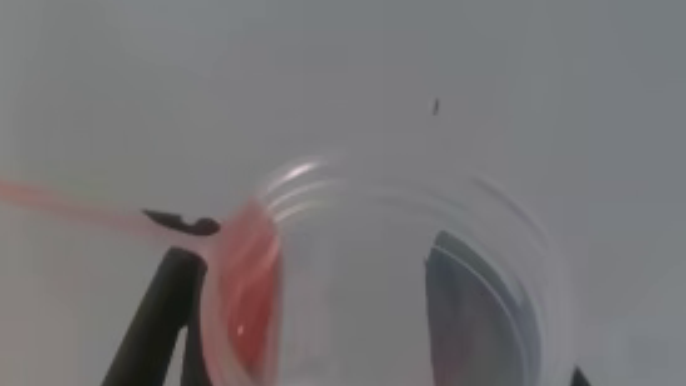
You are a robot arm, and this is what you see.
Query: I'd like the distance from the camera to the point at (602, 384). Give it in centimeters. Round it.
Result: 30
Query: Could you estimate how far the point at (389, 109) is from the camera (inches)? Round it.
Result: 12
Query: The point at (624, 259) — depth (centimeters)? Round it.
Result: 29
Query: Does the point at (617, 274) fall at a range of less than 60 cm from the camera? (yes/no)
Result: yes
